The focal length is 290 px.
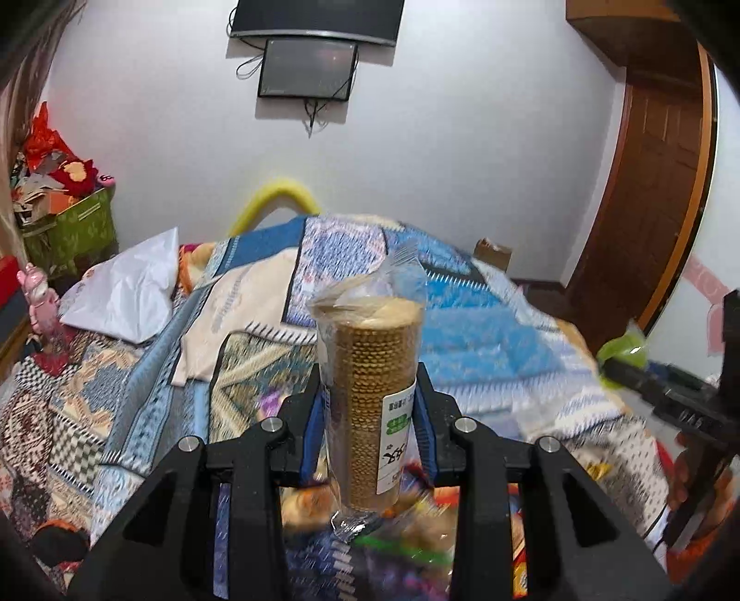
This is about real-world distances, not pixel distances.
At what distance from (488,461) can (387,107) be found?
138.2 cm

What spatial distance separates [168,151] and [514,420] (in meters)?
1.56

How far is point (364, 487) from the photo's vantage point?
3.95 inches

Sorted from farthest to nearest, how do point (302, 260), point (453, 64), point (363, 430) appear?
1. point (453, 64)
2. point (302, 260)
3. point (363, 430)

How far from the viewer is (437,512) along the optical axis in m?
0.14

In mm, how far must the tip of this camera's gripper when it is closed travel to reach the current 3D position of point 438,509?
116

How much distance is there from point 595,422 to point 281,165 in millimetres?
1385

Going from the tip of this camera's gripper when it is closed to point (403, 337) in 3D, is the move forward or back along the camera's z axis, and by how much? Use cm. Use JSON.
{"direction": "back", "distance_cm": 4.4}

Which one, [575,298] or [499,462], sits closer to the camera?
[499,462]

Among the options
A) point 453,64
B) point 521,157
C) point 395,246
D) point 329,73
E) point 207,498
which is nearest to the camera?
point 207,498

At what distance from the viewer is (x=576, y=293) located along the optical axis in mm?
1818

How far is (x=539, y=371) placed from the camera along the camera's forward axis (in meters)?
0.36

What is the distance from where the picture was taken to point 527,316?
1.585ft

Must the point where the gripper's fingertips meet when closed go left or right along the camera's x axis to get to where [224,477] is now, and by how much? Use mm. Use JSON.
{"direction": "left", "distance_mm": 41}

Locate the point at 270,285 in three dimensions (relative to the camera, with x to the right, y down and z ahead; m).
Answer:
(-0.160, -0.020, 0.433)

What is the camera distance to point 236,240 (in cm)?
63.1

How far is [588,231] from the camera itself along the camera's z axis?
1.65m

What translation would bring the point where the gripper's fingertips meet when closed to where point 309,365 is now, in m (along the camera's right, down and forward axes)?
(-0.077, 0.048, 0.211)

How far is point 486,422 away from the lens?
291 mm

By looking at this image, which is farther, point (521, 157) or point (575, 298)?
point (575, 298)

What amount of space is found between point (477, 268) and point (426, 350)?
33.0cm

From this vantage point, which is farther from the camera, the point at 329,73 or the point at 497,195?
the point at 497,195

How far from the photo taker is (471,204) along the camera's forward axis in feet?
4.79

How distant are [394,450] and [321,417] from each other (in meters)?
0.03

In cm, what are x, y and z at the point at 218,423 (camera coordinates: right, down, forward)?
(-15.7, 12.9, 24.2)

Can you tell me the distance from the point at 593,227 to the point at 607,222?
0.451 feet

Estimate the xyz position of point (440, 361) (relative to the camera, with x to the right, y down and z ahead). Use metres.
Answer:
(0.092, 0.083, 0.366)
